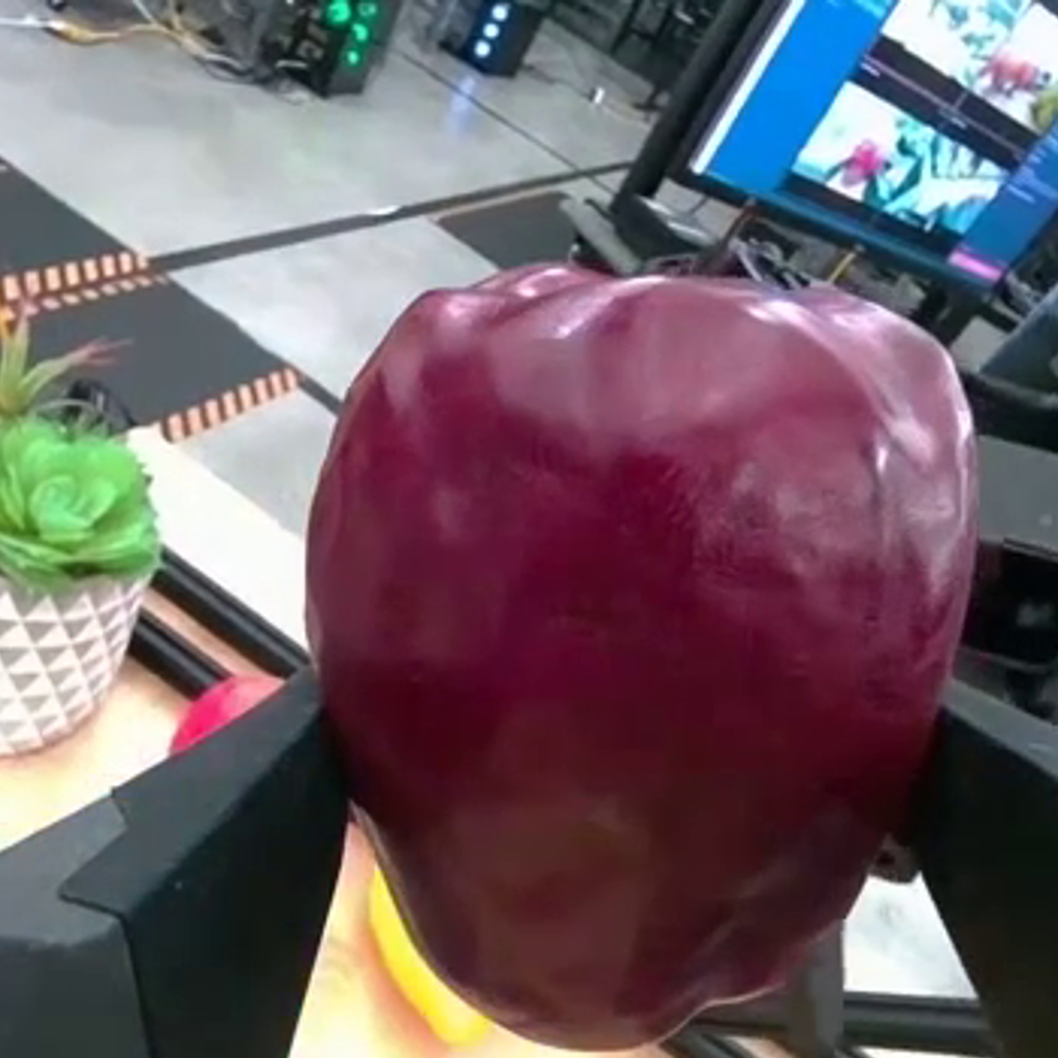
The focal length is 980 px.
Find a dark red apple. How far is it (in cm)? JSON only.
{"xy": [645, 533], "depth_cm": 7.5}
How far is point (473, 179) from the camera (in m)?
4.425
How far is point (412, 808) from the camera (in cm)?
9.0
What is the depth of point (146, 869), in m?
0.064
